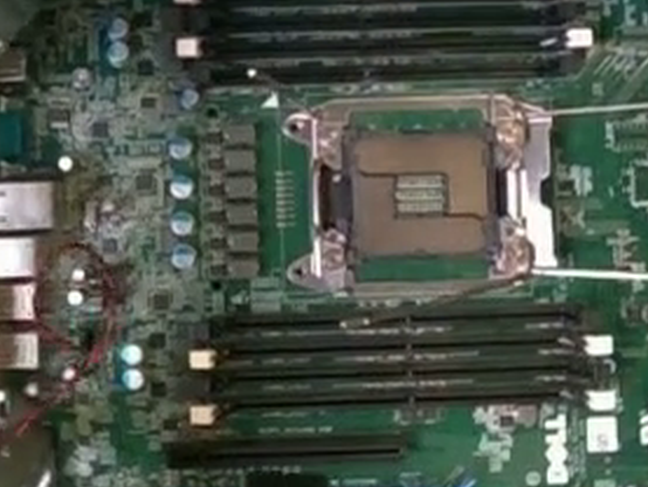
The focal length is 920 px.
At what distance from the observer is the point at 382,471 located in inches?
14.67

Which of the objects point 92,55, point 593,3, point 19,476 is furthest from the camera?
point 593,3

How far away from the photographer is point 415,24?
1.190 ft

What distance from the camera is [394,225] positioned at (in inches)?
14.39

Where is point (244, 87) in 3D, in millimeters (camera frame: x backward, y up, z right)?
(-357, 61, -31)

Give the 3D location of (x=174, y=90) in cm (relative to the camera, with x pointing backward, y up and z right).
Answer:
(-35.4, 6.0, -5.9)

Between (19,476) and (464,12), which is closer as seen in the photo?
(19,476)

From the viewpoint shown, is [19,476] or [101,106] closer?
[19,476]

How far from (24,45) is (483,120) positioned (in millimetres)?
179

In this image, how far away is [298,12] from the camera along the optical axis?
357mm

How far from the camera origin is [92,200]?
0.35 m

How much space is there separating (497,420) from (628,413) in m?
0.05

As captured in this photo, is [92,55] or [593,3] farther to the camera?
[593,3]

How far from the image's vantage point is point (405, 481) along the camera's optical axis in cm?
37.4

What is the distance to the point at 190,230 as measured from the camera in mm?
350

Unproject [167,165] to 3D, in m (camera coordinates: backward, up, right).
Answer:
(-0.356, 0.031, -0.061)

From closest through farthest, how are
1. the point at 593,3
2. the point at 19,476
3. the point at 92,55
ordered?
the point at 19,476
the point at 92,55
the point at 593,3

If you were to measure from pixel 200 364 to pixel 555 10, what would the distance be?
192mm

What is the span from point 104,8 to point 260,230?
0.351 ft

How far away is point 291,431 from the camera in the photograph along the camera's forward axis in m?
0.37

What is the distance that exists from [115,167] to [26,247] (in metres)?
0.05

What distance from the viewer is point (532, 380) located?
375mm

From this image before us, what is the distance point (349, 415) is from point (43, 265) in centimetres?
13.2
